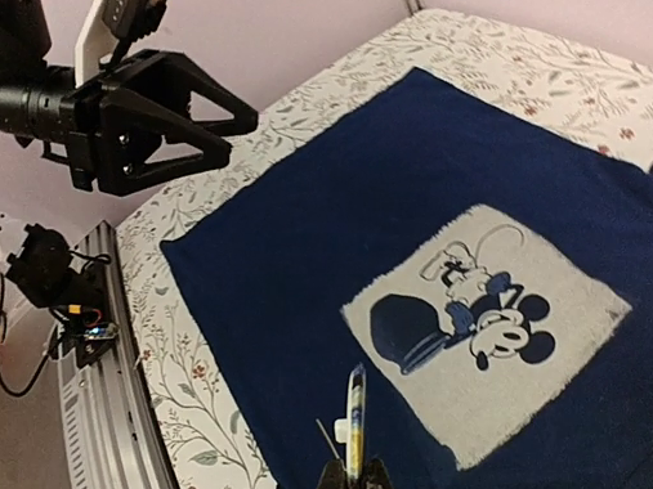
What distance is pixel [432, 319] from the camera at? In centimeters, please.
34.7 centimeters.
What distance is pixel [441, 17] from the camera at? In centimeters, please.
69.4 centimeters.
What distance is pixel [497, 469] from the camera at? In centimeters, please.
25.2 centimeters.
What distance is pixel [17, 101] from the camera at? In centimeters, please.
24.6 centimeters.
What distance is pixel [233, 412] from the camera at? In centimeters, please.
37.2 centimeters.
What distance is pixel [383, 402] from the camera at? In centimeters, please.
32.0 centimeters.
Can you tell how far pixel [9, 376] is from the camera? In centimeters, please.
57.8 centimeters.
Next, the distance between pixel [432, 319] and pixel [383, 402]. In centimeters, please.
7.8 centimeters.
